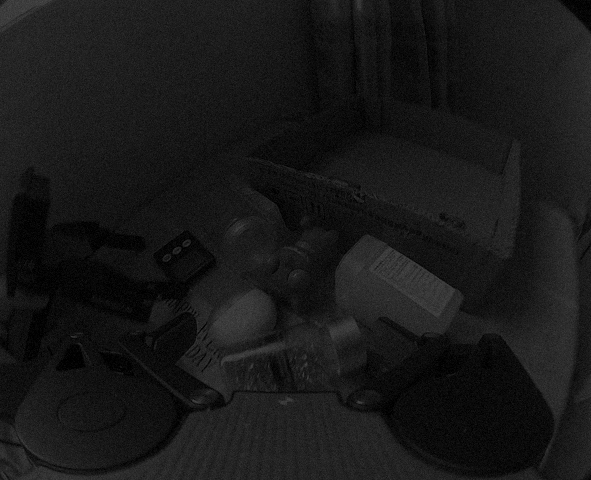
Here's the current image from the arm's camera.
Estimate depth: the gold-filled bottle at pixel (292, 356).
around 15.9 cm
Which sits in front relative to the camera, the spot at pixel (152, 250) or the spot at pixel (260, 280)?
the spot at pixel (260, 280)
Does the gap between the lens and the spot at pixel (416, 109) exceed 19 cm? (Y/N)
Y
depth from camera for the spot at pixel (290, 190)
around 24.7 cm
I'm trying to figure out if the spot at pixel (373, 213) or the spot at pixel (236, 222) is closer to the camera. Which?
the spot at pixel (373, 213)
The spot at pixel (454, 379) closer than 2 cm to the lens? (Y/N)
N
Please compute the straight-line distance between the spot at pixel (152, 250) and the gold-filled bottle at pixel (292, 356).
around 23.2 cm
